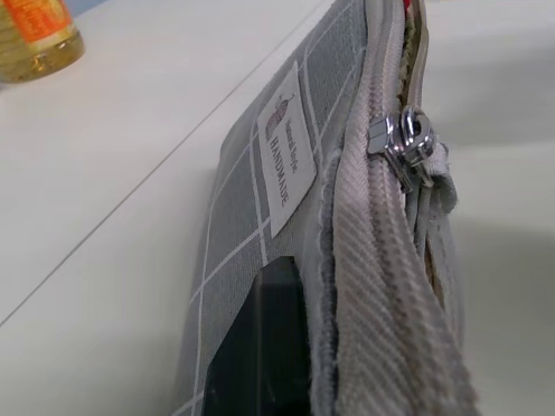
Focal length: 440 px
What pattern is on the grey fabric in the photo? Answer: A grid of thin white lines
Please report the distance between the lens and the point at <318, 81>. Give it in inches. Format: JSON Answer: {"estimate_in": 5.0}
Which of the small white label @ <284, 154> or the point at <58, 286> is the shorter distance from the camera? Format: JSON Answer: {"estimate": "small white label @ <284, 154>"}
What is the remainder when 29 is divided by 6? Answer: The remainder is 5.
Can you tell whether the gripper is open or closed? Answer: No, only one dark finger-like part is plainly visible, so it's not clear whether the gripper is open or closed.
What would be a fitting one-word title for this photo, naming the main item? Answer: Pouch
